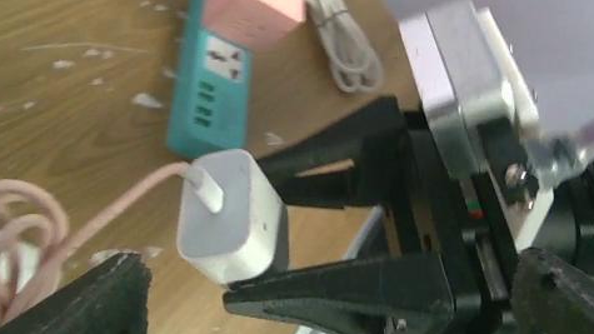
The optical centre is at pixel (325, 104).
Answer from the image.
Tell me where the plug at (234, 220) is, measured from the fingertips: x, y, z in m, camera axes x right, y down, z forward.

(-0.032, 0.006, 0.074)

